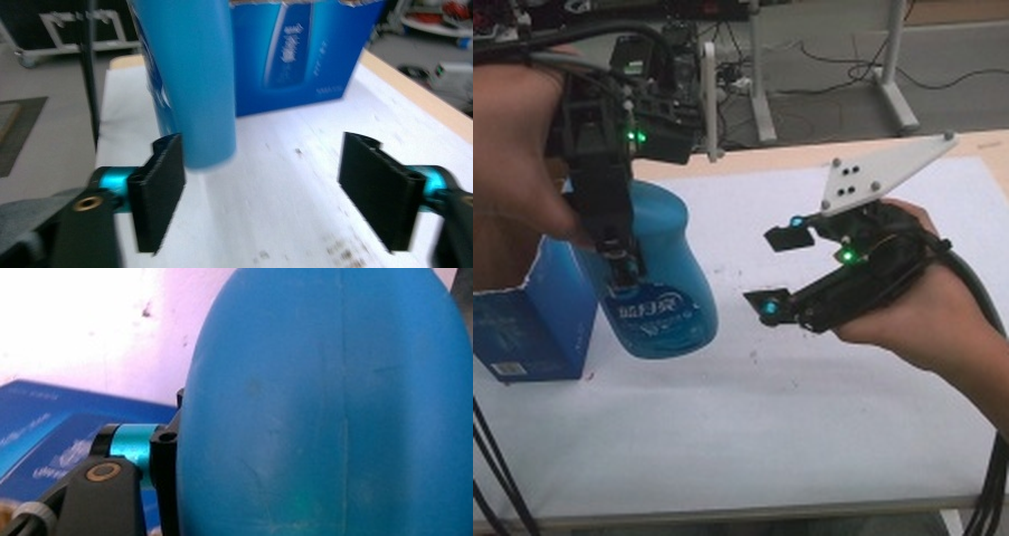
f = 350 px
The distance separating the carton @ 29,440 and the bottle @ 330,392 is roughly 27 cm.
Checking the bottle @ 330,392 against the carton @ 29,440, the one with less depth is the bottle.
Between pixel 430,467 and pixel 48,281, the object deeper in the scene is pixel 48,281.
